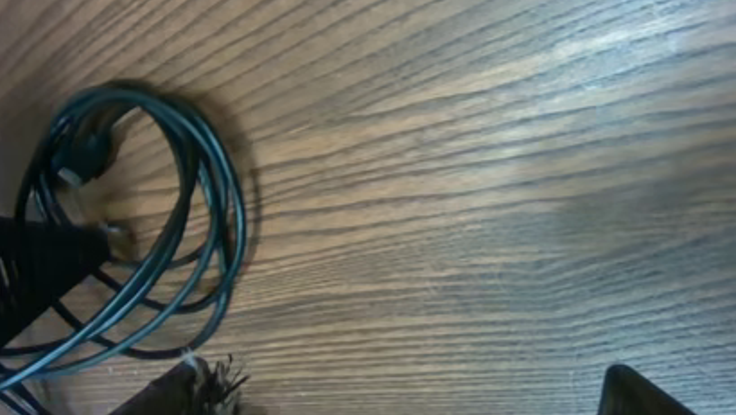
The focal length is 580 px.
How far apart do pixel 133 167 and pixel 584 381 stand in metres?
0.233

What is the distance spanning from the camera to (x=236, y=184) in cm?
26.7

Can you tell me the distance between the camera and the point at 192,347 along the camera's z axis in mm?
309

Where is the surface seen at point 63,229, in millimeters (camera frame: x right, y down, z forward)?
(-138, 9, 278)

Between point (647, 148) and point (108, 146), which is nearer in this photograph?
point (647, 148)

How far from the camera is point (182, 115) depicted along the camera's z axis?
0.267m

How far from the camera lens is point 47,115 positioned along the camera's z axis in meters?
0.326

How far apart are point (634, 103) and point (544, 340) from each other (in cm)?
9.3

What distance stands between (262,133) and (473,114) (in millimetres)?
97

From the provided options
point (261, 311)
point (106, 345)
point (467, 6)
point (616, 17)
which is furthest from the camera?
point (106, 345)

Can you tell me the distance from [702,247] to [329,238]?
0.145m

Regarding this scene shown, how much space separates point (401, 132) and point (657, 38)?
3.84 inches

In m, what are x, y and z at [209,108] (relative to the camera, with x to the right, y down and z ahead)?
(-0.072, -0.045, 0.271)

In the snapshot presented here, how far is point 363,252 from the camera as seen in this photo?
0.814 feet

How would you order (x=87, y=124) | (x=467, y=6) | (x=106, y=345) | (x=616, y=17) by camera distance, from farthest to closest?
(x=106, y=345) > (x=87, y=124) > (x=467, y=6) > (x=616, y=17)

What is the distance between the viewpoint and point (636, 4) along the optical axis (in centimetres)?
17.7

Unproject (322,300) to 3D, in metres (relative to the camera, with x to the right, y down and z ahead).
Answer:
(-0.019, 0.041, 0.264)

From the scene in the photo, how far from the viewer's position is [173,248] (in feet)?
0.902

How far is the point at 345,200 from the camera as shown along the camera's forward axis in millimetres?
246

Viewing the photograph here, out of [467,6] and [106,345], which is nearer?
[467,6]

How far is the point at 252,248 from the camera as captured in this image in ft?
0.907

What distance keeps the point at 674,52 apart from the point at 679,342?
0.322 ft

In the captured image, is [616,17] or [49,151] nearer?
[616,17]
